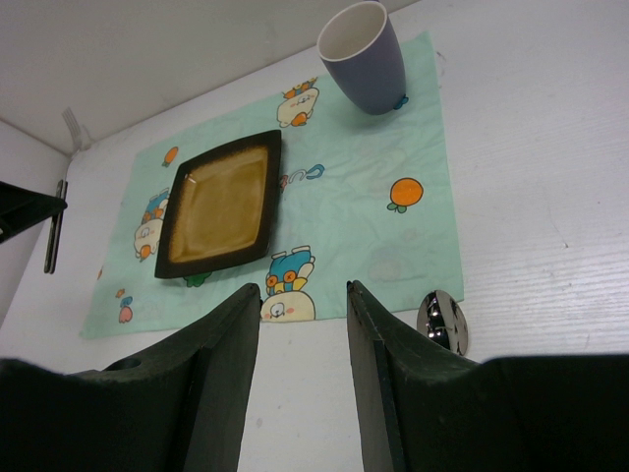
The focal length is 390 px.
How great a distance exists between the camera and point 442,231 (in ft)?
1.219

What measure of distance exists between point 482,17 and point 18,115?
880mm

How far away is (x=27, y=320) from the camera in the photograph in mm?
691

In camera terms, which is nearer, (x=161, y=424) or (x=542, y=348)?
(x=161, y=424)

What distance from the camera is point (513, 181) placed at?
0.359m

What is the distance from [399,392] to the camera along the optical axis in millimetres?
52

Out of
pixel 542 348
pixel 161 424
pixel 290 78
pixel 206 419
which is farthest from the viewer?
pixel 290 78

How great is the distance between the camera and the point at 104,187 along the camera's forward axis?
750 millimetres

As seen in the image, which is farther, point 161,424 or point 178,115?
point 178,115

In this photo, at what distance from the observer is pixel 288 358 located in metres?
0.399

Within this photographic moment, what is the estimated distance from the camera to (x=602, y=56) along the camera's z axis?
366 mm

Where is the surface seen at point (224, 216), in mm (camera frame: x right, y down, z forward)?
(-125, -30, 529)

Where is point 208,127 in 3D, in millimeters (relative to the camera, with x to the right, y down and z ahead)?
(-180, -187, 650)

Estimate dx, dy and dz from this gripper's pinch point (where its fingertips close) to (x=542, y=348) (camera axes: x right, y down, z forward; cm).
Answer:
(17.8, 6.5, 14.5)

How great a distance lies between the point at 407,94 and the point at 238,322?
42.9cm

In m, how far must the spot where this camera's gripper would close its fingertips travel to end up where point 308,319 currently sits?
0.262

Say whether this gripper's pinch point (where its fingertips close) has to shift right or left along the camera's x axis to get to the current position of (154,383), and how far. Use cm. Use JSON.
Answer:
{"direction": "left", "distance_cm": 1.8}

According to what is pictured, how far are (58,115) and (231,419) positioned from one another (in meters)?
0.905

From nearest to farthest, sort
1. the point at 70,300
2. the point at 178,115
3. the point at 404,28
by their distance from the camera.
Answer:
the point at 404,28
the point at 70,300
the point at 178,115

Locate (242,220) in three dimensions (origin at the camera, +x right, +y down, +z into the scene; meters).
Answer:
(-0.096, -0.024, 0.507)

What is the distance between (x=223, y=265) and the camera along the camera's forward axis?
1.555 feet

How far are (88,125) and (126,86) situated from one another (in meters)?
0.171

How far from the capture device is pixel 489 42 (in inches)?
17.23

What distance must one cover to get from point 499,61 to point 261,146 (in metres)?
0.304

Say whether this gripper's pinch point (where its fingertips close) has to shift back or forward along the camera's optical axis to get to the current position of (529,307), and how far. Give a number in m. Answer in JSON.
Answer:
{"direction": "forward", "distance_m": 0.161}

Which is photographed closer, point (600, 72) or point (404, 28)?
point (600, 72)

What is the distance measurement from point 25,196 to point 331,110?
14.81 inches
